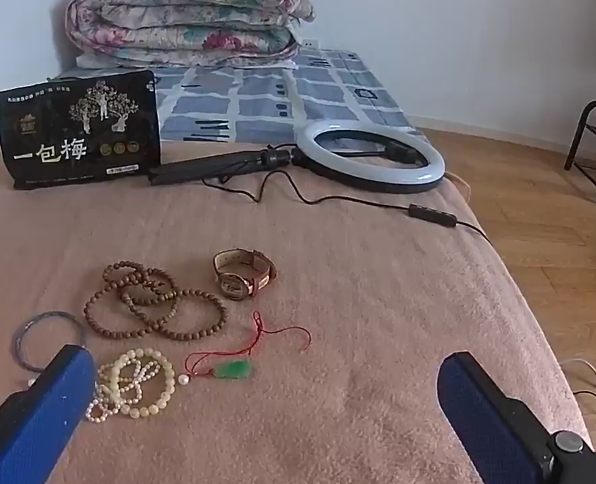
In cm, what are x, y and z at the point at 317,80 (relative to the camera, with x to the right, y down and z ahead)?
(6.2, -46.1, 112.6)

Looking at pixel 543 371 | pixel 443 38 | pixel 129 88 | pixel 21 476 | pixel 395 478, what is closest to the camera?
pixel 21 476

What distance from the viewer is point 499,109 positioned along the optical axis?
1730 millimetres

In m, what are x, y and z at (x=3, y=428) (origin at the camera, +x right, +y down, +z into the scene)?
(-0.060, 0.040, 0.064)

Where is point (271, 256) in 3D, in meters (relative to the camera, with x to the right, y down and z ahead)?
(-0.029, 0.015, 0.451)

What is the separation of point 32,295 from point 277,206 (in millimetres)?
318

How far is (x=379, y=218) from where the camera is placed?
0.54m

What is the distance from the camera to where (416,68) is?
162.8 centimetres

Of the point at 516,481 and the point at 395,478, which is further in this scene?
the point at 395,478

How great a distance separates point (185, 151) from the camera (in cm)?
62.5

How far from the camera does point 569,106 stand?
1696mm

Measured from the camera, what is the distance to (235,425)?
287 mm

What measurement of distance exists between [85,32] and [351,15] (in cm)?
102.4

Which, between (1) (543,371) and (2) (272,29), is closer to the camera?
(1) (543,371)

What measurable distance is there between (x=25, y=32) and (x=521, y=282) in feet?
4.88

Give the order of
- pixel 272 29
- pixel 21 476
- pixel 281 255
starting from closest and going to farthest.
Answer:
pixel 21 476, pixel 281 255, pixel 272 29

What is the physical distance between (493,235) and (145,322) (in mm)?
1080

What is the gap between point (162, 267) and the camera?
0.42 meters

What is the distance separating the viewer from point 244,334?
1.174 feet

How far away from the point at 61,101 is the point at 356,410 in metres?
0.52

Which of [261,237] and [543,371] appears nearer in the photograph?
[543,371]

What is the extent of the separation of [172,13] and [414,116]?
1.15 metres

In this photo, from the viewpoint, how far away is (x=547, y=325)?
2.807 feet
